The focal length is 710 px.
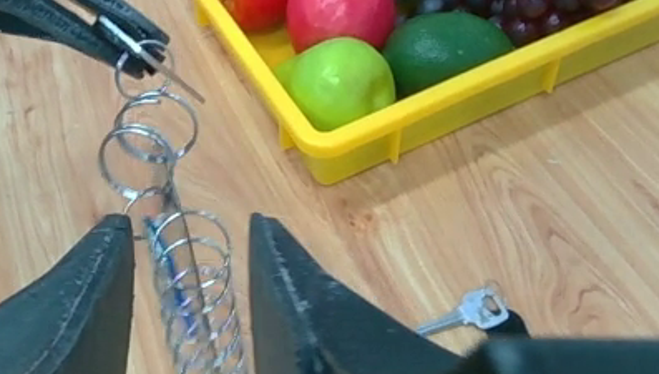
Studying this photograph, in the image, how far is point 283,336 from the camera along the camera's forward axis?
0.09 meters

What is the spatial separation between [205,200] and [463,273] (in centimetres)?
17.0

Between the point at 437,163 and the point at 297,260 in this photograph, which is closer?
the point at 297,260

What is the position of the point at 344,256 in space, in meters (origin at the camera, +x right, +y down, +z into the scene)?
(0.007, 0.043, 0.454)

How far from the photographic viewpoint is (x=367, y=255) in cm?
45.5

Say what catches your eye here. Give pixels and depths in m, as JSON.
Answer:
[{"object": "yellow tray", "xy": [560, 54], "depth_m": 0.478}]

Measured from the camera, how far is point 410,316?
43.1 centimetres

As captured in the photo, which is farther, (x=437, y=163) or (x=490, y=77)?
(x=437, y=163)

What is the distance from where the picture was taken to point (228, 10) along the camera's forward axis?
0.54m

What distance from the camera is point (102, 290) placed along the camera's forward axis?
9.9cm

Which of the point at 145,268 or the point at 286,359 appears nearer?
the point at 286,359

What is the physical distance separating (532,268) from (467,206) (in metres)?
0.05

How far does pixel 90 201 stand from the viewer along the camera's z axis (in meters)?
0.47

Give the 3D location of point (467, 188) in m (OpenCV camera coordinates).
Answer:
(0.086, 0.000, 0.486)

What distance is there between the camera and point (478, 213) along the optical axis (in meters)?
0.47

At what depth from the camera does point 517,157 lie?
502 mm

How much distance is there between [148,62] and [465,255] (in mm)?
309

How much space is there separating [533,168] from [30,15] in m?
0.39
